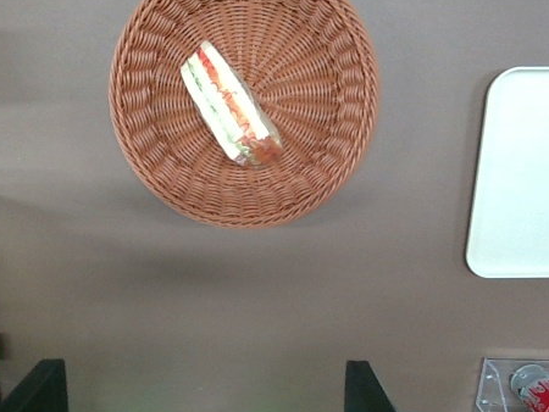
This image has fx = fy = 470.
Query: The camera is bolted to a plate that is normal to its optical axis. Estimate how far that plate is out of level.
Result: 16 degrees
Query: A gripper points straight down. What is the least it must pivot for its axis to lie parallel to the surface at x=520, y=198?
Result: 90 degrees
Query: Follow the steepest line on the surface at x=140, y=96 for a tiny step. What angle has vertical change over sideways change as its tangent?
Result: 58 degrees
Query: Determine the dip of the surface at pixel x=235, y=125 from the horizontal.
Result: 34 degrees
